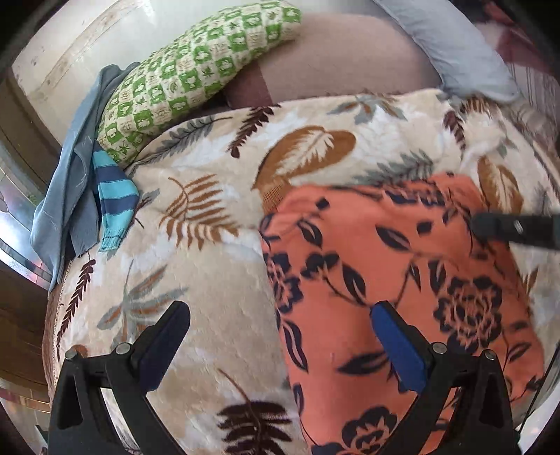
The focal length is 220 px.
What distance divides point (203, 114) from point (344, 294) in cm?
48.1

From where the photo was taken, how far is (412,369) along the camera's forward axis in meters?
0.060

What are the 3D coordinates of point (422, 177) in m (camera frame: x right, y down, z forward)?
(0.187, -0.082, 0.226)

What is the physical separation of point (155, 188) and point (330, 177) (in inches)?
11.57

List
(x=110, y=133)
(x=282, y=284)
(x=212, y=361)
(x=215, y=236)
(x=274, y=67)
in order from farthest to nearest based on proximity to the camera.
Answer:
(x=274, y=67), (x=110, y=133), (x=215, y=236), (x=212, y=361), (x=282, y=284)

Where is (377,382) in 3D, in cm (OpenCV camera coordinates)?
(6.0, 8.6, 9.9)

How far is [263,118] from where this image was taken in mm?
360

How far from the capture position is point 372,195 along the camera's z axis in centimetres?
17.1

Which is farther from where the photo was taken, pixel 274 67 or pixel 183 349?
pixel 274 67

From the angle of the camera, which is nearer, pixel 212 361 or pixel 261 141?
pixel 212 361

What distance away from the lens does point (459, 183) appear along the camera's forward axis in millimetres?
164

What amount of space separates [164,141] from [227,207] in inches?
10.13

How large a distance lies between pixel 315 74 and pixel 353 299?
0.477 metres

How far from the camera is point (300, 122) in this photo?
338mm

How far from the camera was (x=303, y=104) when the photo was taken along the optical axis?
353mm

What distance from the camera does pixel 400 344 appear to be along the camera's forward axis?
7.3 cm

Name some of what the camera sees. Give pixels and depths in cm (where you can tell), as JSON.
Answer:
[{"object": "turquoise-and-navy striped knit", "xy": [113, 196], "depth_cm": 32.3}, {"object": "orange floral garment", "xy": [385, 266], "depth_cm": 13.4}, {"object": "leaf-print blanket", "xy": [210, 287], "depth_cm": 21.5}, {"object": "grey-blue cloth", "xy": [66, 186]}, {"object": "green checked pillow", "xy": [189, 74], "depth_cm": 29.0}, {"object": "pale blue pillow", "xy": [451, 42]}]

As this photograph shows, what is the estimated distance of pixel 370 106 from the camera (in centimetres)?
31.7
